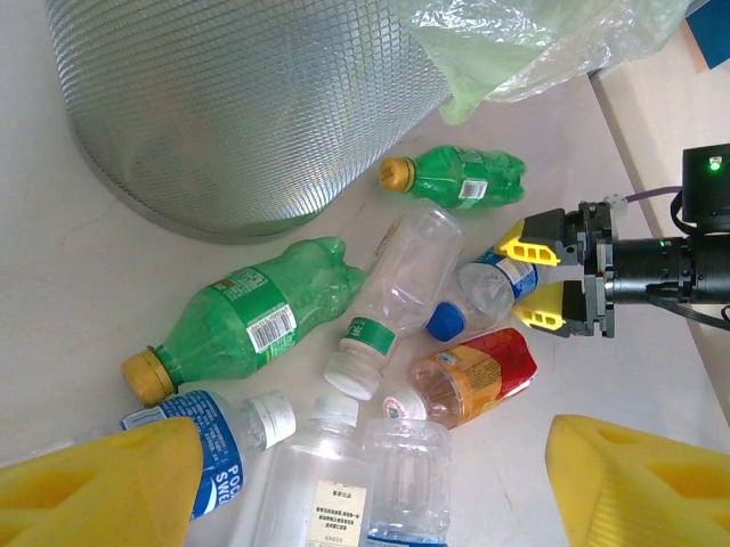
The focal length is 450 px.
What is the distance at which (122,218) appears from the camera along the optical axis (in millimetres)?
302

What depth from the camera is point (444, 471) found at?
0.30 meters

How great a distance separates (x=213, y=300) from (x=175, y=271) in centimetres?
6.6

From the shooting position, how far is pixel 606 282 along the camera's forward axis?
367mm

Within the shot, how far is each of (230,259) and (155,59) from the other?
0.17 metres

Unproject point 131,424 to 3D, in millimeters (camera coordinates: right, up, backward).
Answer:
(-117, -76, -223)

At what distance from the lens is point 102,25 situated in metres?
0.18

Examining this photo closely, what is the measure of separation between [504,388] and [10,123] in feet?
1.28

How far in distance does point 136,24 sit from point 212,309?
0.480ft

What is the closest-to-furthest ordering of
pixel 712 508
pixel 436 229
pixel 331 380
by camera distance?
pixel 712 508
pixel 331 380
pixel 436 229

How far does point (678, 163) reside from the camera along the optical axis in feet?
2.34

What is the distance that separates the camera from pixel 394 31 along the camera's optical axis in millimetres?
147

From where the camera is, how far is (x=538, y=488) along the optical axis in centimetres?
40.4

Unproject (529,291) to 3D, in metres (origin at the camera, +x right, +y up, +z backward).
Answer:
(0.150, -0.017, -0.410)

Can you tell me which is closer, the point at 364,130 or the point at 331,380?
the point at 364,130

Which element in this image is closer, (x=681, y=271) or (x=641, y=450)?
(x=641, y=450)

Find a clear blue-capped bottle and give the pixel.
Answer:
(485, 291)

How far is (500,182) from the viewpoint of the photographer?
43.9 centimetres
